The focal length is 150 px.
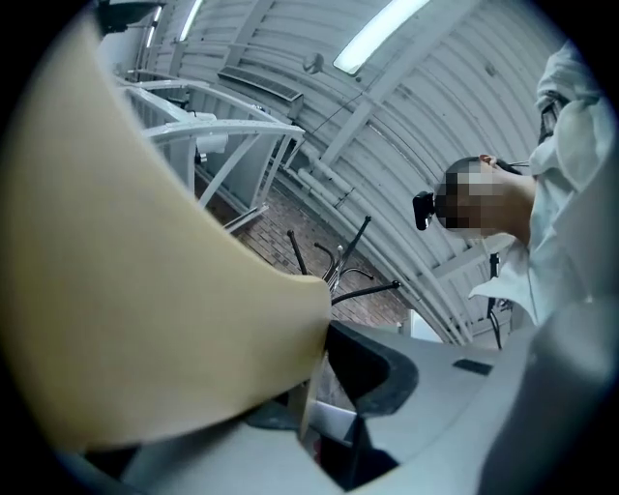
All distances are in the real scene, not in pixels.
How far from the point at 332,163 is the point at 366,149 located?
14.82 inches

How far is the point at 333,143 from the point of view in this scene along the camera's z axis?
1.177 meters

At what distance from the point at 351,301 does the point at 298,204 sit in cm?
102.3

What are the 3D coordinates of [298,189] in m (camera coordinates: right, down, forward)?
(-0.146, -0.685, 1.556)

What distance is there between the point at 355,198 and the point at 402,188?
0.595 m

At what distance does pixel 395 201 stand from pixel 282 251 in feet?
4.221

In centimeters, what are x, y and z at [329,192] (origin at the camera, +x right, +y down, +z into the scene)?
(16.5, -52.8, 128.6)

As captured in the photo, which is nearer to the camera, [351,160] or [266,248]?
[266,248]

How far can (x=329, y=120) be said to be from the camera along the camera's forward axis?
1.195m

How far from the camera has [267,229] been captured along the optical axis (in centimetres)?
105.8

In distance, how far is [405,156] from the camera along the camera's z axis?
1.108 meters

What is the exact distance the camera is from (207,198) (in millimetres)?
464

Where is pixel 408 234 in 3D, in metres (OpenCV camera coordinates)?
(1.137, -0.184, 1.522)

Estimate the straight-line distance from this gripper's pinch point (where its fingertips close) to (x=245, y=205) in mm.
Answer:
1012

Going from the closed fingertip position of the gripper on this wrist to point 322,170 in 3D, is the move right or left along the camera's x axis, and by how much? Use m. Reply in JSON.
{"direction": "right", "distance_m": 0.089}

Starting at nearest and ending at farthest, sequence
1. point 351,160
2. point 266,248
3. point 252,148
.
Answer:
point 252,148 → point 266,248 → point 351,160

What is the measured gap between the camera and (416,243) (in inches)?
60.32

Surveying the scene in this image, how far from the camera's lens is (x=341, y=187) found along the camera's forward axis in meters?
1.199

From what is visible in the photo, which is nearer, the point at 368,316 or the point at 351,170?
the point at 368,316

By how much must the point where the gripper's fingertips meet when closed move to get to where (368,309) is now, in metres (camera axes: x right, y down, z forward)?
(0.498, 0.474, 1.074)

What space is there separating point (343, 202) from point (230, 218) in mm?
972

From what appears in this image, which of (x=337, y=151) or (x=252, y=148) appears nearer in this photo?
(x=252, y=148)

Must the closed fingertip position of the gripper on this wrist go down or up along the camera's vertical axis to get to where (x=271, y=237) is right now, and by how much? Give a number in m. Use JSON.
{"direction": "up", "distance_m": 0.146}

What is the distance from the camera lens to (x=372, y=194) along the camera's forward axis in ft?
4.836

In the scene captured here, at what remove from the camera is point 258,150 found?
2.181 feet

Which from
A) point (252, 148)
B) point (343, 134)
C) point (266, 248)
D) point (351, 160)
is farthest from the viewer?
point (351, 160)

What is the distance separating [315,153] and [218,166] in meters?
0.861
